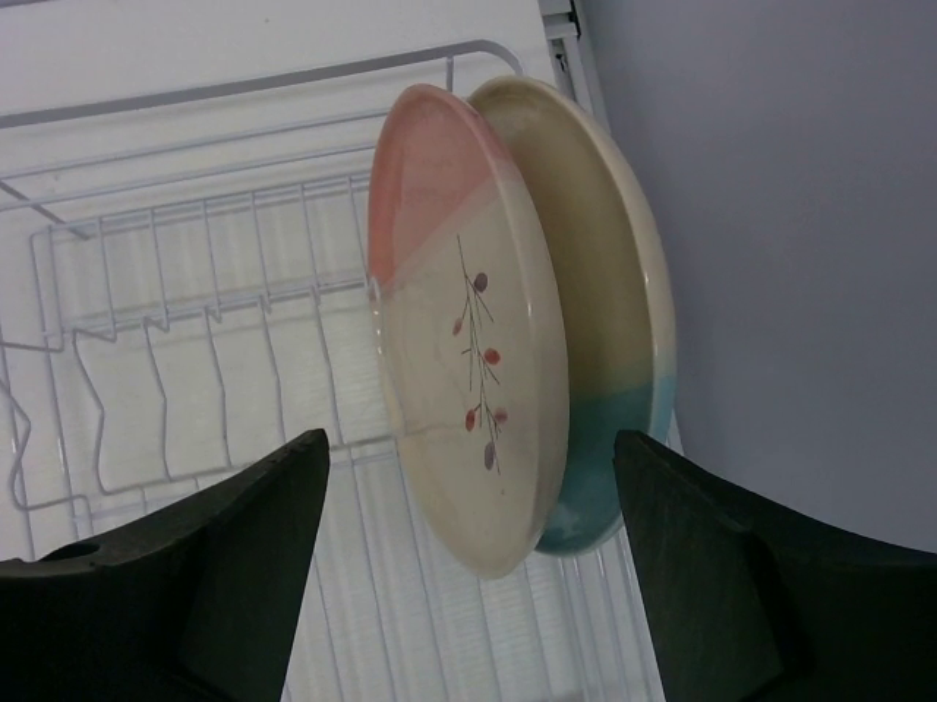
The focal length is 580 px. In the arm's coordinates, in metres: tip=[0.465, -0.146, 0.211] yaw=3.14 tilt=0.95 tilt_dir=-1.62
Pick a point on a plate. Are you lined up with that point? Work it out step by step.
Plate: at (483, 244)
Going straight down, the gripper lands at: (458, 434)
Gap right in the picture ≈ 0.008 m
Gap up in the picture ≈ 0.066 m
Picture right, in the arm's axes = (cos(yaw), sin(yaw)) = (cos(3.14), sin(3.14)) = (-1.000, 0.002)
Picture up, in the arm's axes = (-sin(yaw), cos(yaw)) = (-0.002, -1.000)
Move = gap right × picture right + gap up × picture up = 0.008 × (-1.000, 0.002) + 0.066 × (-0.002, -1.000) = (-0.008, -0.066) m
Target = tip + move = (0.465, -0.146) + (-0.008, -0.066) = (0.457, -0.212) m
Distance to move = √((-0.008)² + (-0.066)²) = 0.066 m
Lined up (within 0.02 m)? 0.066 ≥ 0.02, so no
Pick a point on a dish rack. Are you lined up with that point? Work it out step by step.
Dish rack: at (186, 310)
Going straight down, the gripper lands at: (458, 434)
Gap right in the picture ≈ -0.165 m
Gap up in the picture ≈ 0.076 m
Picture right, in the arm's axes = (cos(yaw), sin(yaw)) = (cos(3.14), sin(3.14)) = (-1.000, 0.002)
Picture up, in the arm's axes = (-sin(yaw), cos(yaw)) = (-0.002, -1.000)
Move = gap right × picture right + gap up × picture up = -0.165 × (-1.000, 0.002) + 0.076 × (-0.002, -1.000) = (0.165, -0.076) m
Target = tip + move = (0.465, -0.146) + (0.165, -0.076) = (0.630, -0.222) m
Distance to move = √(0.165² + (-0.076)²) = 0.182 m
Lined up (within 0.02 m)? 0.182 ≥ 0.02, so no
